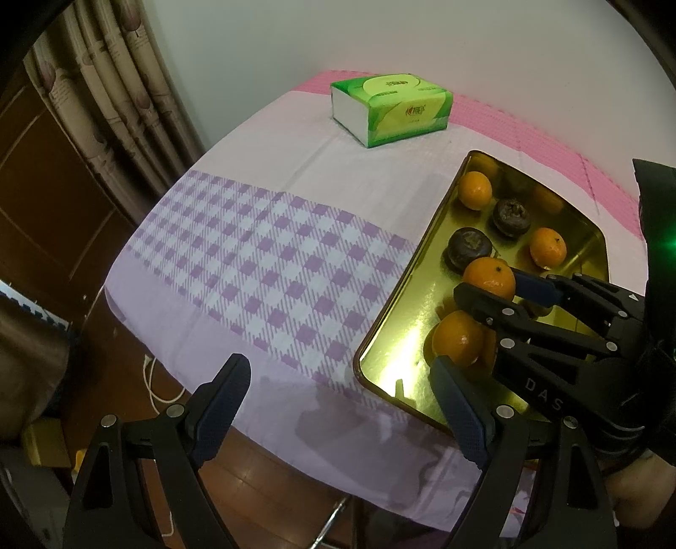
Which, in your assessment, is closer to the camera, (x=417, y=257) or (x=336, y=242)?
(x=417, y=257)

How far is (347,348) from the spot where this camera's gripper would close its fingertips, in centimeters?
5.5

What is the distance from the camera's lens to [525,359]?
0.269 ft

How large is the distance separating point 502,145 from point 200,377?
1.525 feet

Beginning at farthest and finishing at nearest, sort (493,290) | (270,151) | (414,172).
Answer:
(270,151), (414,172), (493,290)

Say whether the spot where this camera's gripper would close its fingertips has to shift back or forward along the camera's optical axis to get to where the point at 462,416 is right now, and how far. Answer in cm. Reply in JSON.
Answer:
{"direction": "back", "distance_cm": 5.4}

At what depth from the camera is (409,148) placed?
0.278m

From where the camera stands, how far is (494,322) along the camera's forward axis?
0.123 metres

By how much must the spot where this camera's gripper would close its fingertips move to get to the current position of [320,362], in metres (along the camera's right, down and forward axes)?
(-0.013, 0.020, 0.051)

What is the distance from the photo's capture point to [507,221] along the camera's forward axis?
0.203m

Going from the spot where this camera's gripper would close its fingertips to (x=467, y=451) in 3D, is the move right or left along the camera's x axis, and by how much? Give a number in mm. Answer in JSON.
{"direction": "right", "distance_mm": 44}

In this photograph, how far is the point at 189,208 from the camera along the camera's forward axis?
10.24 inches

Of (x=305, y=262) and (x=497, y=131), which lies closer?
(x=305, y=262)

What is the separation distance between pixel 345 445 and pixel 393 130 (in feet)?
1.056

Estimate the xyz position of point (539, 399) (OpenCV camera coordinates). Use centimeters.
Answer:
(7.8, 4.4, 7.2)

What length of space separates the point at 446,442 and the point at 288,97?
1.720ft

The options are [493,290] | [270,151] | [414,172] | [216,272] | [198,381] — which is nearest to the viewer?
[493,290]

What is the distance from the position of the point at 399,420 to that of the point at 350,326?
0.256 ft

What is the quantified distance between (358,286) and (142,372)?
35.06 inches

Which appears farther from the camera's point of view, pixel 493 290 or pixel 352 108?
pixel 352 108

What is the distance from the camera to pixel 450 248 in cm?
19.8

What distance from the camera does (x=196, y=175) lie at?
28.6cm

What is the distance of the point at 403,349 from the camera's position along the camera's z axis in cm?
18.1

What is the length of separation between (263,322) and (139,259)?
0.613 feet

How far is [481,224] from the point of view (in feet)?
0.734

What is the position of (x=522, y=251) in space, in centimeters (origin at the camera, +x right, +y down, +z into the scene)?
(18.1, -3.4, 20.8)

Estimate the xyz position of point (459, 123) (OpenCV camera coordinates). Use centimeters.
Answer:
(18.4, -24.9, 30.9)
